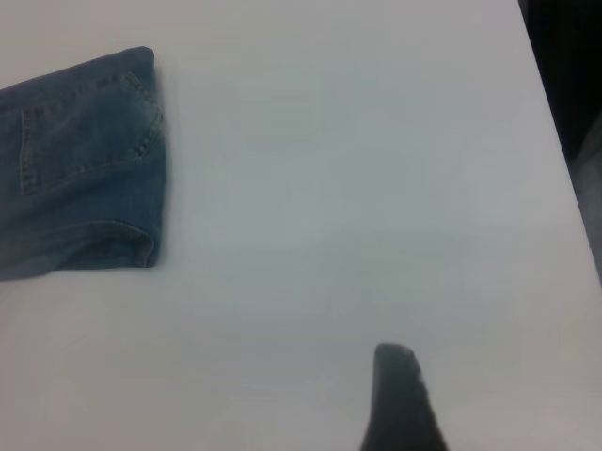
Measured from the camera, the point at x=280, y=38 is 61.7 cm away.
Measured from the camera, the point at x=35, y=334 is 46.0 cm away.
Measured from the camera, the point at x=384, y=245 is 46.8 cm away.
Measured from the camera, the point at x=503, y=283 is 43.8 cm away.
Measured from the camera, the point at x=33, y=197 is 52.3 cm away.
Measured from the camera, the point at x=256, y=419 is 40.6 cm away.
